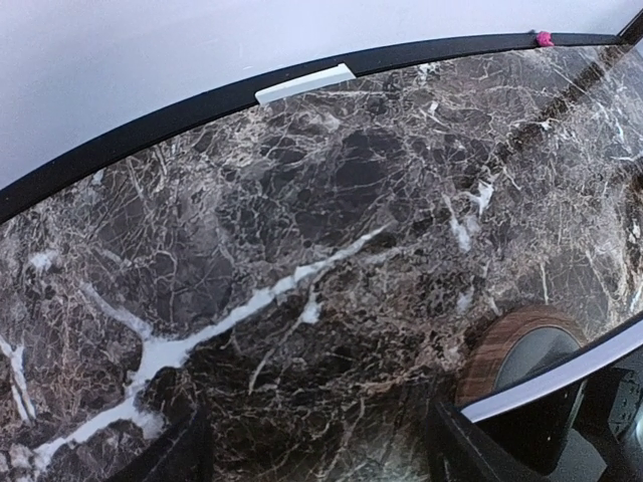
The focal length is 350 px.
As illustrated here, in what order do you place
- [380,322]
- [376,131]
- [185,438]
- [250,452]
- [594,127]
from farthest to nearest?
1. [594,127]
2. [376,131]
3. [380,322]
4. [250,452]
5. [185,438]

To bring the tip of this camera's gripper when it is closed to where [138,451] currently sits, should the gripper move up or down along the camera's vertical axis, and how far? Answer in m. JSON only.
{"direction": "down", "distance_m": 0.023}

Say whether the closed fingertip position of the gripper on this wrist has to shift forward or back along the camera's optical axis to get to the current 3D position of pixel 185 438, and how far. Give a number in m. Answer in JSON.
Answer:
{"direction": "back", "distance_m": 0.018}

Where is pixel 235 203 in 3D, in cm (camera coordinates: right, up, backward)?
(-3.1, 1.6, -13.6)

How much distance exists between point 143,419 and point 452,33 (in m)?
0.304

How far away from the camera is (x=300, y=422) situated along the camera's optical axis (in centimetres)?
11.3

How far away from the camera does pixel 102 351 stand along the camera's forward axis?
0.358 ft

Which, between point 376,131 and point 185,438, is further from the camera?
point 376,131

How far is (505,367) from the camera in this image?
12.5cm

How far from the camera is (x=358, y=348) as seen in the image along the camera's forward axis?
0.411ft

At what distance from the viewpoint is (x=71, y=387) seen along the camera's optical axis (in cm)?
10.2

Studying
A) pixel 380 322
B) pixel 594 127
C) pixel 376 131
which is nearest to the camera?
pixel 380 322

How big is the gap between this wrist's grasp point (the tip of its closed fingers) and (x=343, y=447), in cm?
3.1

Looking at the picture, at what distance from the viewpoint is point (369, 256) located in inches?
5.43

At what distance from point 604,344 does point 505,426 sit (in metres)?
0.040

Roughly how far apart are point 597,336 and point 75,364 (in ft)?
0.841

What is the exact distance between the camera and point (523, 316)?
138mm

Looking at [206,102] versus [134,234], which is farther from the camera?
[206,102]

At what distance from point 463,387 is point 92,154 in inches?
8.03

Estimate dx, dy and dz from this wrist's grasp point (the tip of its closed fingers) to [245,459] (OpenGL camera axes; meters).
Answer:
(-0.027, -0.024, -0.013)

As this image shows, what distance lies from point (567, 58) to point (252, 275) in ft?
1.130

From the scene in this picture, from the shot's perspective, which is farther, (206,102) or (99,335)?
(206,102)

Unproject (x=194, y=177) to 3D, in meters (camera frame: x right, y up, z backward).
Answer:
(-0.050, 0.027, -0.137)

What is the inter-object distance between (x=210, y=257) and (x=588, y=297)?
0.199m

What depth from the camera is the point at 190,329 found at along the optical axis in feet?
0.387

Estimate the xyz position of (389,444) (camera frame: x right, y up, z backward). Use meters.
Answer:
(0.029, -0.078, -0.115)

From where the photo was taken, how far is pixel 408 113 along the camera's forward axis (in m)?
0.167
